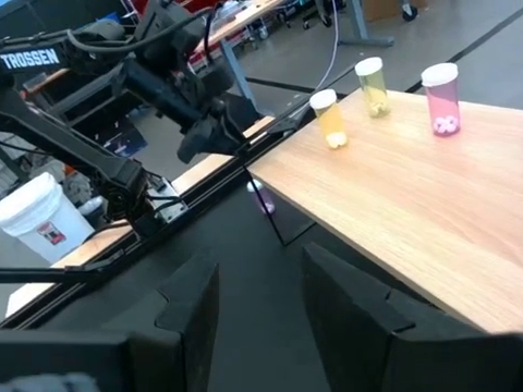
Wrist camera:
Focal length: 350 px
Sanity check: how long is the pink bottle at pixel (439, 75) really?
I'd guess 67 millimeters.
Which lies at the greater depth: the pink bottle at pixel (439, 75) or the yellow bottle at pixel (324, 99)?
The yellow bottle sits farther back.
